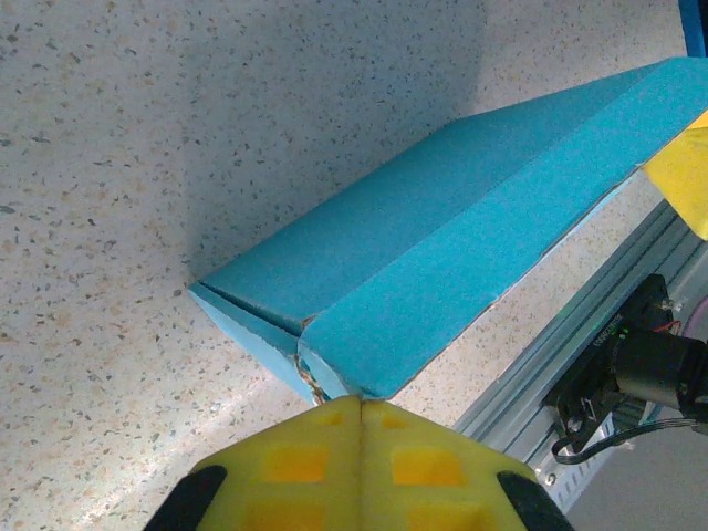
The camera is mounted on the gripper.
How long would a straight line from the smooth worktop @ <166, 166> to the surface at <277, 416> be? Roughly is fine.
Approximately 6in
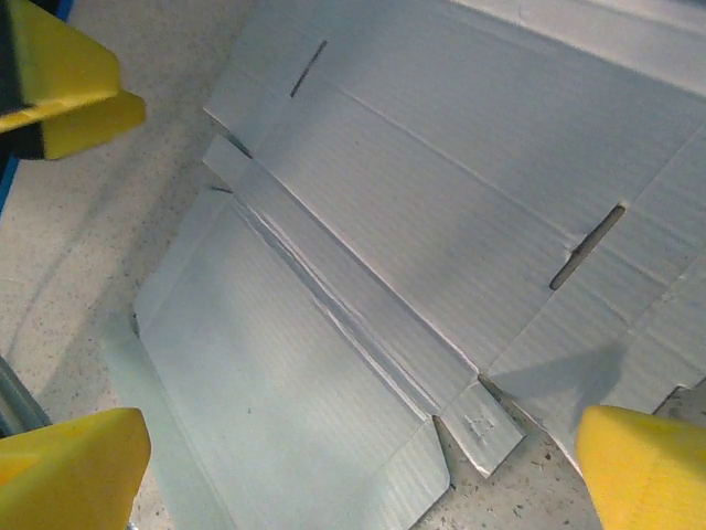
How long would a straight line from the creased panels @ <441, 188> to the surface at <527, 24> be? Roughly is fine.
Approximately 3in
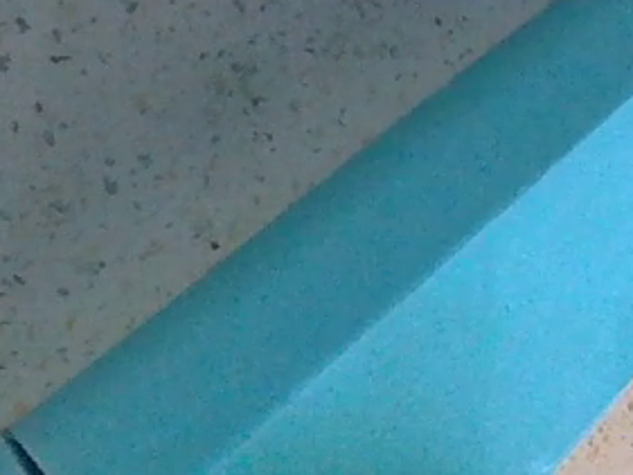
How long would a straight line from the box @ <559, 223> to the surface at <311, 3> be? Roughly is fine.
Approximately 6in
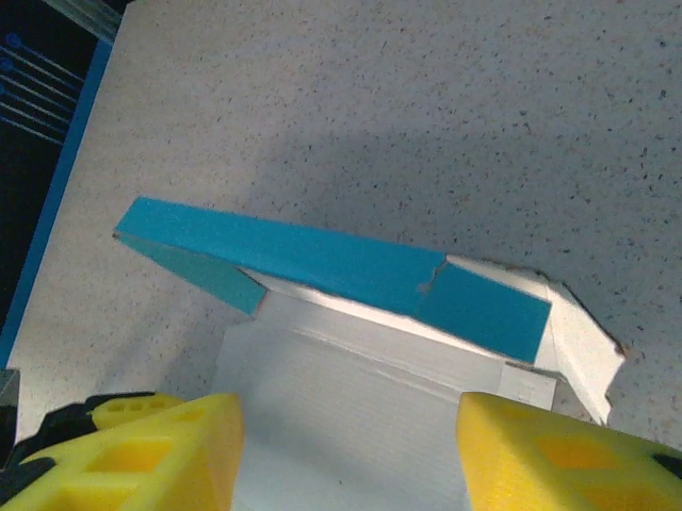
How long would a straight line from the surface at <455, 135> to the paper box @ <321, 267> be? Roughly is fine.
Approximately 7in
